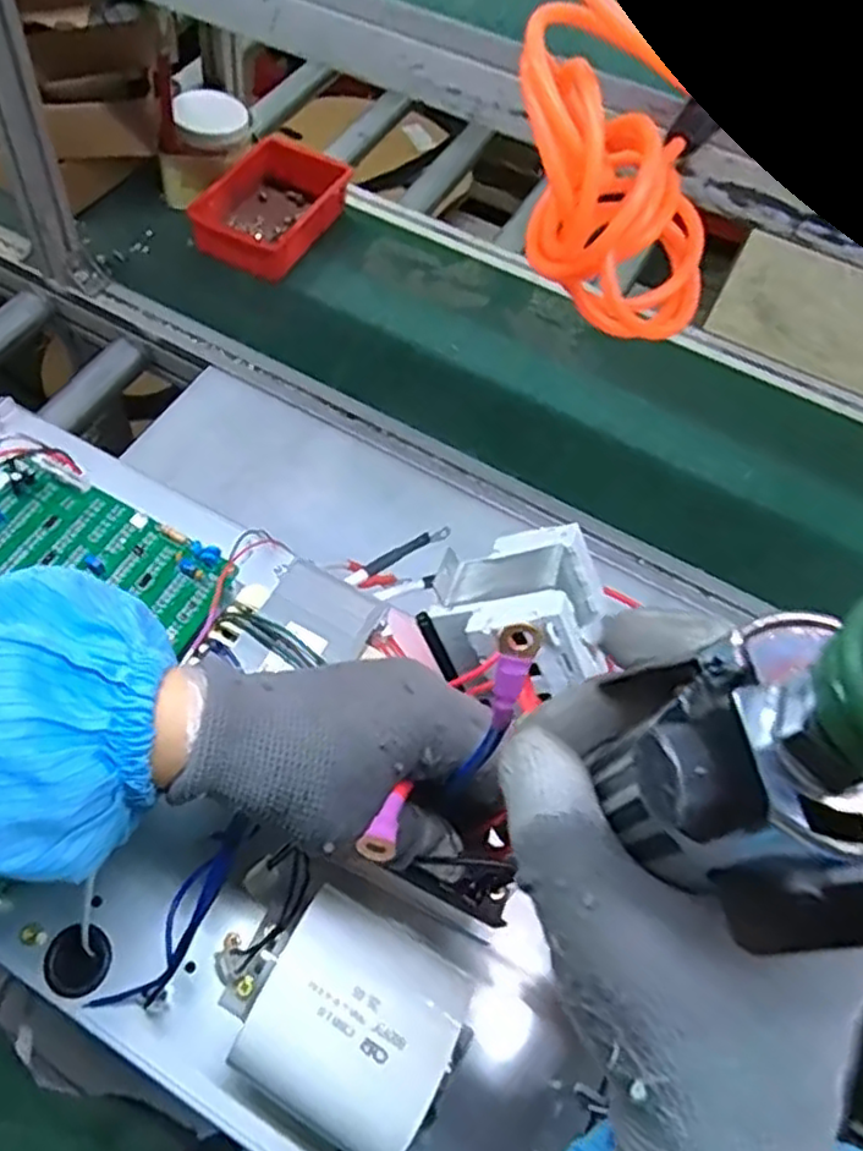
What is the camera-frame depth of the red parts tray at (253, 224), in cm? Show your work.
Opposite edges: (320, 153), (221, 262)
Actual span parallel to the image plane: about 18.9 cm
Span in pixels = sqrt((320 - 221)^2 + (262 - 153)^2) = 147 px
Focal length: about 780 px
Depth = focal length * actual span / span in pixels = 780 * 18.9 / 147 = 100.3 cm
